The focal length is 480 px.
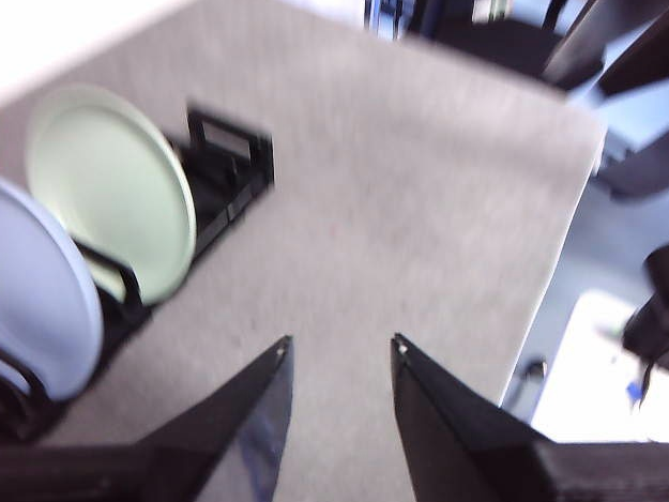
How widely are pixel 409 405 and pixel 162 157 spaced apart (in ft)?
1.37

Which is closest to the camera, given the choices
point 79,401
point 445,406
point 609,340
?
point 445,406

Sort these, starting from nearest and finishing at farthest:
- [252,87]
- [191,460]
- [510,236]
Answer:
[191,460] → [510,236] → [252,87]

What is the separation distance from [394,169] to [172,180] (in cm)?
32.6

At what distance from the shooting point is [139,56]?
815 millimetres

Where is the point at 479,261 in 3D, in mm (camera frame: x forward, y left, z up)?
(588, -175, -13)

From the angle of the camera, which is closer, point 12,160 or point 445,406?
point 445,406

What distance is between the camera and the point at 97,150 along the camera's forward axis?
0.49m

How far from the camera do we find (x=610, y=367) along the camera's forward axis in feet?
1.70

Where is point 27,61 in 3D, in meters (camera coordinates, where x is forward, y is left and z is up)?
(0.736, 0.459, 0.283)

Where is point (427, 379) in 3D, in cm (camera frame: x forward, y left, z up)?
(10.1, -1.9, -2.7)

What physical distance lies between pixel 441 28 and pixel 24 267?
1428 millimetres

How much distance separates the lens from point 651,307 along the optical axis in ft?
1.58

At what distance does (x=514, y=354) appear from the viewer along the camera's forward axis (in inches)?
20.10

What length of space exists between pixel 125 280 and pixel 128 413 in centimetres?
12.6

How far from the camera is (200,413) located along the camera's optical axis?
3.51 inches

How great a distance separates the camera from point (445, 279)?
0.57 metres

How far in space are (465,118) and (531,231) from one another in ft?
0.79

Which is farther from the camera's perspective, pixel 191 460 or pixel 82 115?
pixel 82 115

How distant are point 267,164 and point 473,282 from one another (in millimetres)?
289

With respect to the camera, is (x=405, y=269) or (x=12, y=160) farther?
(x=12, y=160)

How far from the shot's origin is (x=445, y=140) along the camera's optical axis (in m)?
0.73

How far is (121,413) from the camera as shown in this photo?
0.45 metres
